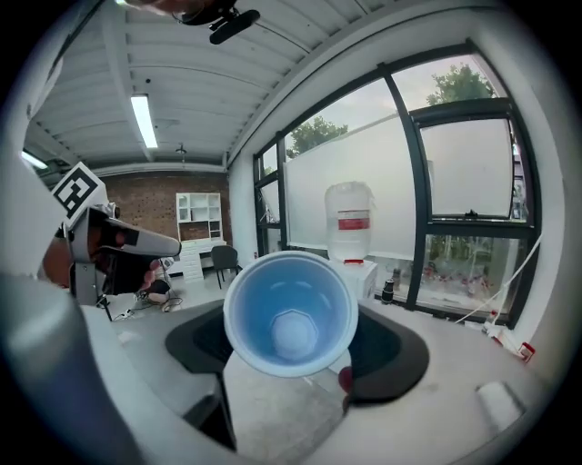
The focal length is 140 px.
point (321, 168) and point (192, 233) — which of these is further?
point (192, 233)

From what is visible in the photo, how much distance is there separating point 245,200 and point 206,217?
3.698 ft

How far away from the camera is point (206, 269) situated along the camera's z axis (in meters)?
2.964

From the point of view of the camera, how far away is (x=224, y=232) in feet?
10.822

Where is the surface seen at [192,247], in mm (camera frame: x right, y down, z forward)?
(-1955, 297, 2360)

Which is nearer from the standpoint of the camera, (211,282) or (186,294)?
(186,294)

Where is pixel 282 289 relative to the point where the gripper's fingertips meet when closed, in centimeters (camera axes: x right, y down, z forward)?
(0.1, -1.2, -1.3)

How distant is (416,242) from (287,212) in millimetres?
1623

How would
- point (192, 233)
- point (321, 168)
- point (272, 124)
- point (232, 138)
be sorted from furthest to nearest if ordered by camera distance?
point (192, 233), point (232, 138), point (272, 124), point (321, 168)

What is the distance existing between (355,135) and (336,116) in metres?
0.383

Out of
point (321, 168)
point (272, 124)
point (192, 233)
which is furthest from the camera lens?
point (192, 233)

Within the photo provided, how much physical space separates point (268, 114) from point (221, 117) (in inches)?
31.48

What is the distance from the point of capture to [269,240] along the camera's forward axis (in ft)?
9.066

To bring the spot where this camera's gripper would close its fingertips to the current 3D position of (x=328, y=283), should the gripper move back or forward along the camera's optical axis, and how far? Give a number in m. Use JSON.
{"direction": "back", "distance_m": 0.024}

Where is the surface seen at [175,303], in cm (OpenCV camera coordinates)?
(-174.6, 107.3, 155.2)

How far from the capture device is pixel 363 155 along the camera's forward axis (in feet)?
3.555

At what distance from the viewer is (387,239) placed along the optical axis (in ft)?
3.357

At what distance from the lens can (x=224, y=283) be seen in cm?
236.5

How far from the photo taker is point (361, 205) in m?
0.632

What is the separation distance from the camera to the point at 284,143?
1.959 m

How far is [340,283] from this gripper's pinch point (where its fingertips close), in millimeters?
52

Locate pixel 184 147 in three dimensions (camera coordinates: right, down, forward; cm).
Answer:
(-223.8, -177.8, 215.6)

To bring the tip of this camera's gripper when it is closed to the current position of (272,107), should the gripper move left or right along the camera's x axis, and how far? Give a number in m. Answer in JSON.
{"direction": "left", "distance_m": 0.244}

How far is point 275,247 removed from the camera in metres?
2.612

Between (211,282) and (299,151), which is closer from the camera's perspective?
(299,151)

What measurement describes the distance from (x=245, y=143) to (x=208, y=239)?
7.510 ft

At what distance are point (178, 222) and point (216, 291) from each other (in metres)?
1.711
